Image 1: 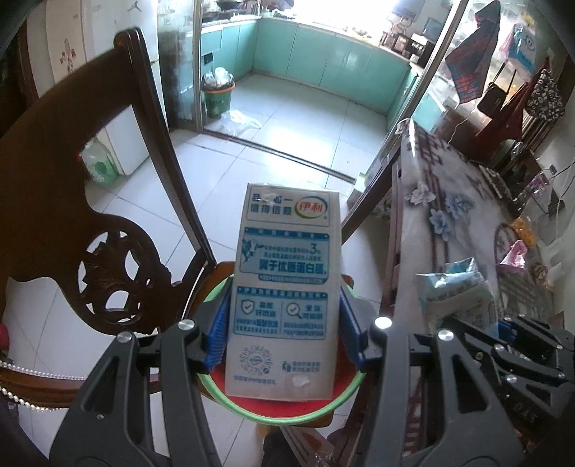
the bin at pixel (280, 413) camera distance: 22.1 centimeters
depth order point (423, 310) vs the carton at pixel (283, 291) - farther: point (423, 310)
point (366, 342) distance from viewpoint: 7.0 centimeters
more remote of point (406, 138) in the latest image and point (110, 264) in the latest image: point (406, 138) in the latest image
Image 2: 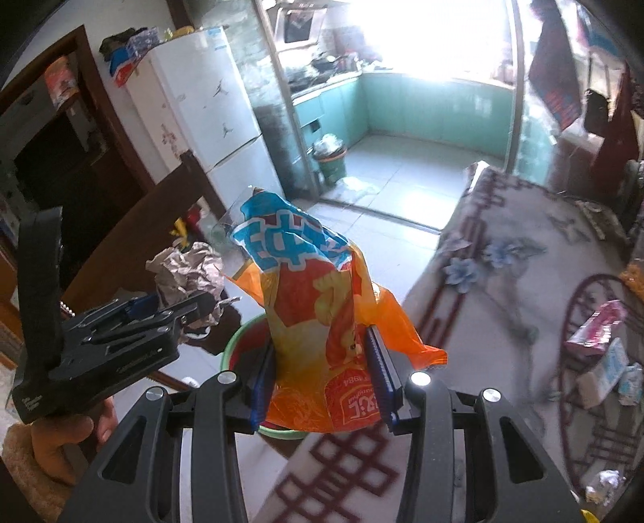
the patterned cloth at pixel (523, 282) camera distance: 29.4 centimeters
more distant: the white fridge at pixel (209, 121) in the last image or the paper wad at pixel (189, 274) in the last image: the white fridge
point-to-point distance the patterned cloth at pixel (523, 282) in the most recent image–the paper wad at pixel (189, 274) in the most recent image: 43.9 centimeters
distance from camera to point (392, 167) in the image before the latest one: 60.7 centimeters
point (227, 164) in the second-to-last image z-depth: 131.4 centimeters
